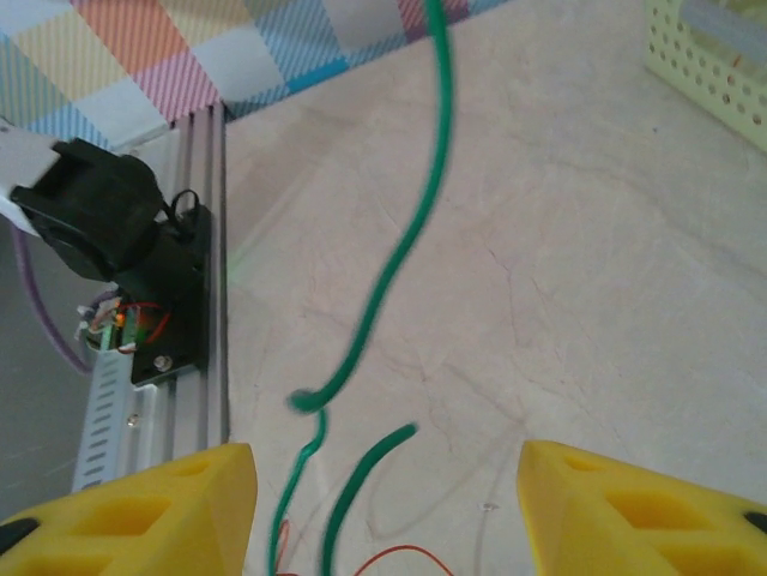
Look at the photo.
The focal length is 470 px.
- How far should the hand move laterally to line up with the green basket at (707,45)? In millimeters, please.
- Right by 233 mm
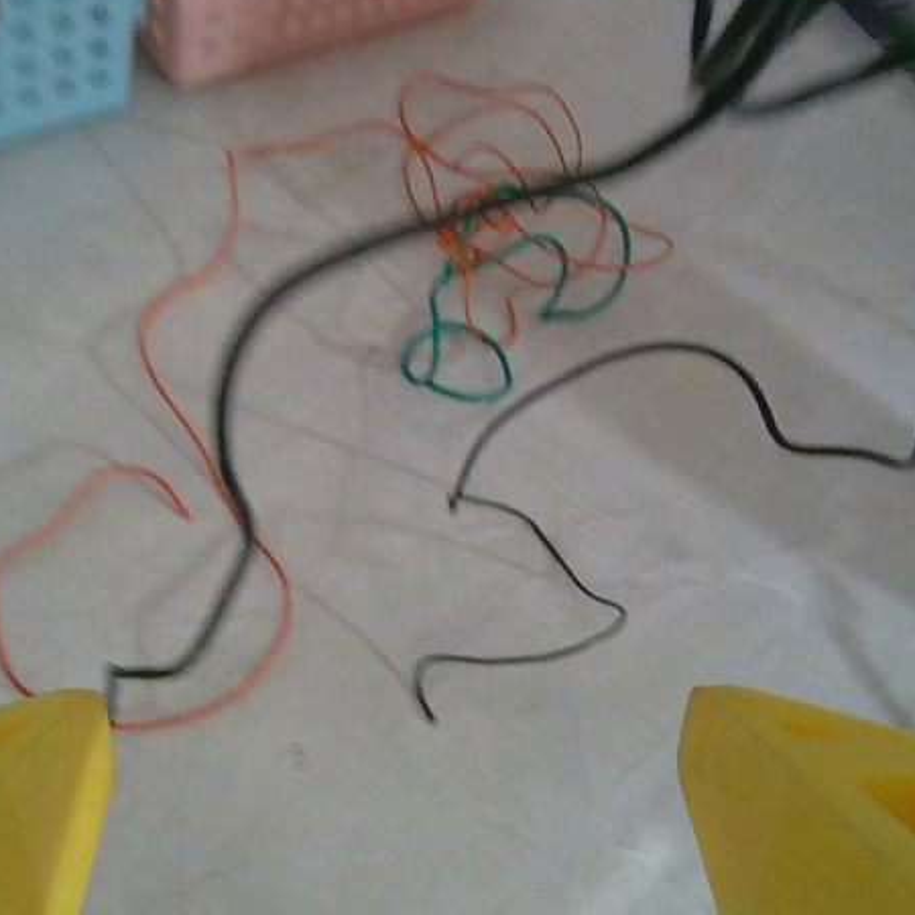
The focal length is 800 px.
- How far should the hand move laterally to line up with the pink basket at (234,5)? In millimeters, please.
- Left by 64 mm
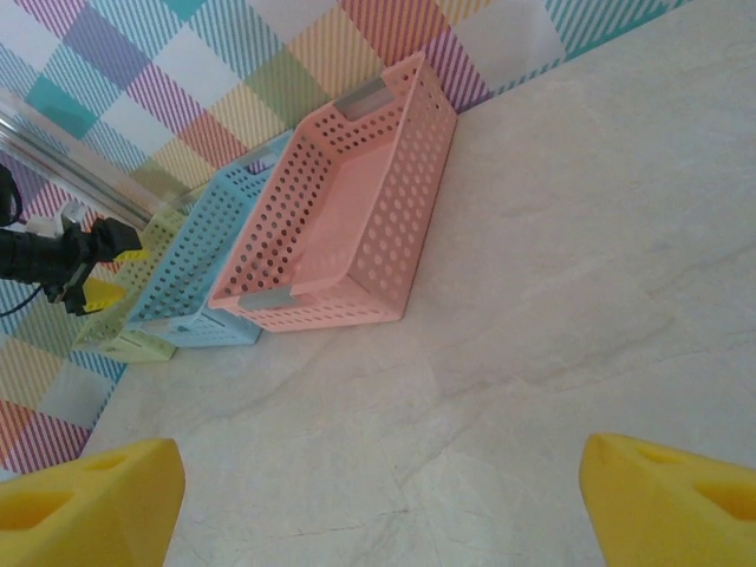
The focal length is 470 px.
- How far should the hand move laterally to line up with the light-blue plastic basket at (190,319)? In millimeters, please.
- Left by 195 mm
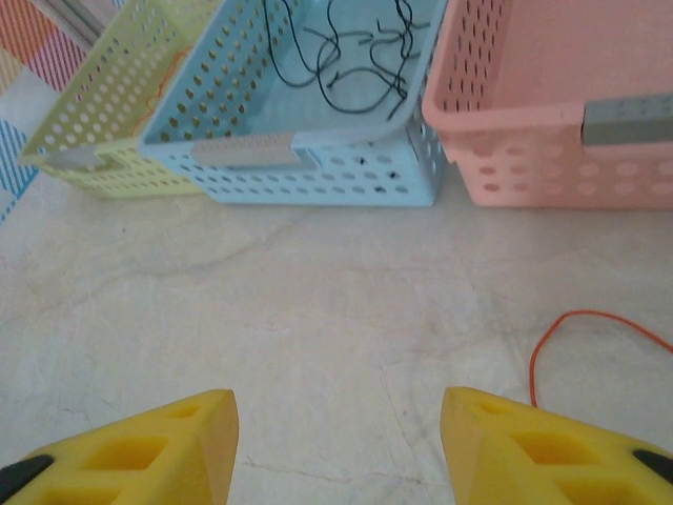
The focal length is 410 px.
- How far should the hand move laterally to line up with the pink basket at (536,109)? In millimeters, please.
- Right by 78 mm
